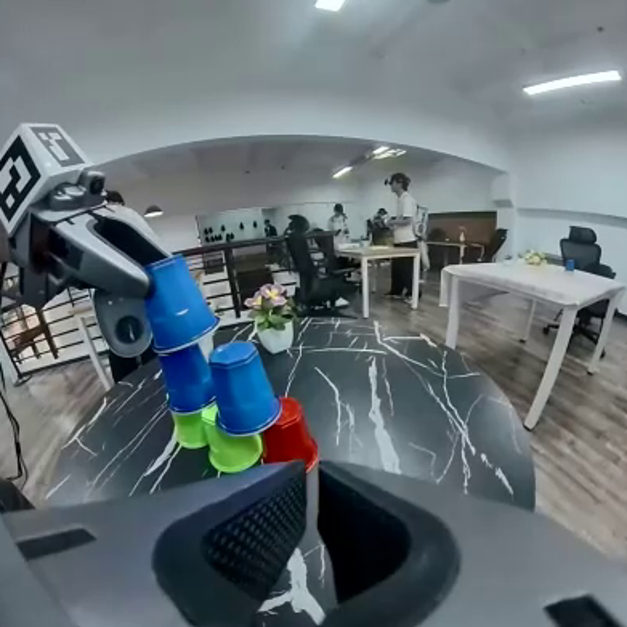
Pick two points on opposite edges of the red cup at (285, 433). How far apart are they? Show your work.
Real size ≈ 5.3 cm
Edge pixels: (262, 435), (310, 432)
Size in the image = √((310 - 262)² + (435 - 432)²) = 48 px
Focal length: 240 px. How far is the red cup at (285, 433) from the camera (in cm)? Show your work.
Depth = focal length · real size / size in the image = 240 · 5.3 / 48 = 26.5 cm
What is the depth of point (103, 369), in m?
1.675
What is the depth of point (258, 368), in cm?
23.0
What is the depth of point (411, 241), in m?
2.849
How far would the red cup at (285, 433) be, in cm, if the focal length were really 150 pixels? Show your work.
Depth = focal length · real size / size in the image = 150 · 5.3 / 48 = 16.6 cm
